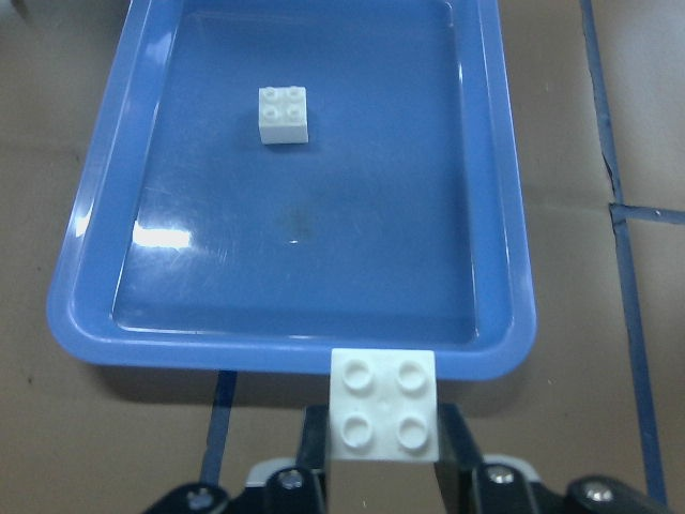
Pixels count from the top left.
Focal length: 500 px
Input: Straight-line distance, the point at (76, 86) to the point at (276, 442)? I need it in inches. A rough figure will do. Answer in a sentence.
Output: A straight line from the point at (76, 86) to the point at (276, 442) would be 11 inches long.
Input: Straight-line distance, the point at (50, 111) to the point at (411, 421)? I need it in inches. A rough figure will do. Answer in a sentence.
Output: A straight line from the point at (50, 111) to the point at (411, 421) would be 14 inches long.
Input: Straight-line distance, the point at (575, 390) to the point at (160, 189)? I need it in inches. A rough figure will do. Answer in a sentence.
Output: A straight line from the point at (575, 390) to the point at (160, 189) would be 11 inches long.
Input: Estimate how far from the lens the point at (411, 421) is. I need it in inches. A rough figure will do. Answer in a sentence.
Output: The distance from the camera to the point at (411, 421) is 6 inches.
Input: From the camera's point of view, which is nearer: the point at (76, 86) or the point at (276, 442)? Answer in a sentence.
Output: Between the point at (76, 86) and the point at (276, 442), the one that comes first in depth is the point at (276, 442).
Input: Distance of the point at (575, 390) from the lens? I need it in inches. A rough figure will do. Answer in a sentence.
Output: The image puts the point at (575, 390) at a depth of 11 inches.
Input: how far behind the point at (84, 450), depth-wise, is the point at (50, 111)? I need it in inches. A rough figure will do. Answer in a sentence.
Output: Taking the point at (84, 450) as the reference, the point at (50, 111) is farther away by 3 inches.
